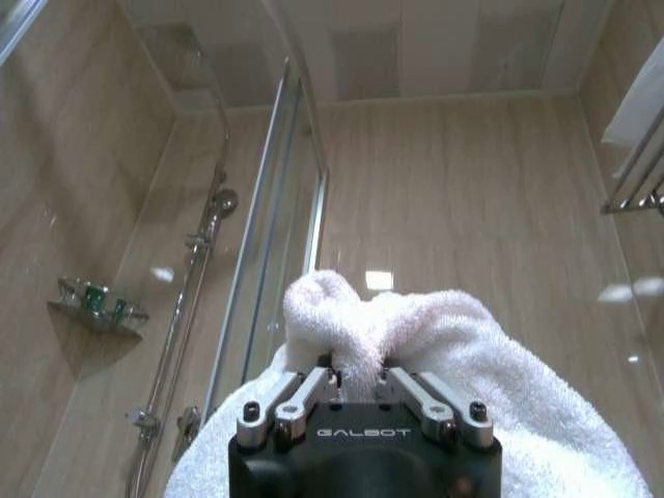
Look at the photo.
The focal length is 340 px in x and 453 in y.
Prompt: Compute the depth of the spot at pixel (493, 144) in camera coordinates. Roughly is fine.
Response: 1.4 metres.

Prompt: Which one is farther, camera-wise: the spot at pixel (85, 409) or the spot at pixel (509, 121)?
Response: My answer is the spot at pixel (509, 121).

Prompt: Depth to the spot at pixel (138, 412), please. Roughly is fine.
Response: It's roughly 1.1 metres from the lens.

